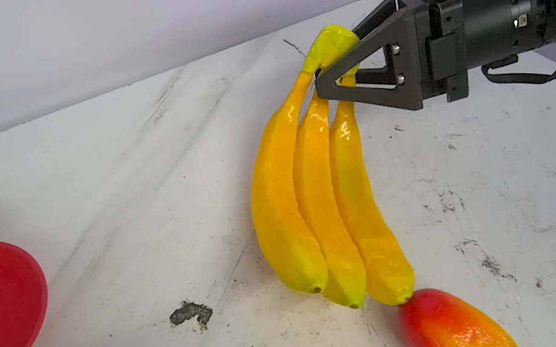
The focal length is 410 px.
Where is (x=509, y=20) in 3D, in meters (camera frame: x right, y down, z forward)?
(0.155, -0.095, 0.323)

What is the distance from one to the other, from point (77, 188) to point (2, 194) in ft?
0.218

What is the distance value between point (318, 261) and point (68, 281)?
192mm

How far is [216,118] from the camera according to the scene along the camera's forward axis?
45.1 cm

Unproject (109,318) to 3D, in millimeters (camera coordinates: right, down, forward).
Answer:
(-125, 100, 278)

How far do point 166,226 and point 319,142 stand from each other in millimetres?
146

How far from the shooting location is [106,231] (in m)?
0.330

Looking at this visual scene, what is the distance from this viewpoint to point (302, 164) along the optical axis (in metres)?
0.338

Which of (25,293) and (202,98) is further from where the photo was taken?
(202,98)

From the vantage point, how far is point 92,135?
40.7 centimetres

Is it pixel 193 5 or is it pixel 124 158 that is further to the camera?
pixel 193 5

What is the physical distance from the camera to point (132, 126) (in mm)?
425

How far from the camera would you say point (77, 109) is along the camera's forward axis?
43.1cm

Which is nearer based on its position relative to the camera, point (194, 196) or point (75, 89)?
point (194, 196)

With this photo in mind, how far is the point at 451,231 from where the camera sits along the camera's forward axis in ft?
1.269

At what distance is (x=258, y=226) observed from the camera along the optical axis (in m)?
0.306

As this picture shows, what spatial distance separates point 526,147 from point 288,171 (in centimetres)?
29.3

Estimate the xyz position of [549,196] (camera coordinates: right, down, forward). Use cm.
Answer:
(25.4, 2.5, 43.5)

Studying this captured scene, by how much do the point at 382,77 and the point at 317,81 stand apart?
58mm

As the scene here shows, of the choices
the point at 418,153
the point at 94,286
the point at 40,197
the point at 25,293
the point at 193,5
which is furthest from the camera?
the point at 193,5

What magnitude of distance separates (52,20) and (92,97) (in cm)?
9.4

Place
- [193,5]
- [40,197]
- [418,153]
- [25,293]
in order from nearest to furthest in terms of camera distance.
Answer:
[25,293]
[40,197]
[418,153]
[193,5]

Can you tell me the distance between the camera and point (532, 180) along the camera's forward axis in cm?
44.9
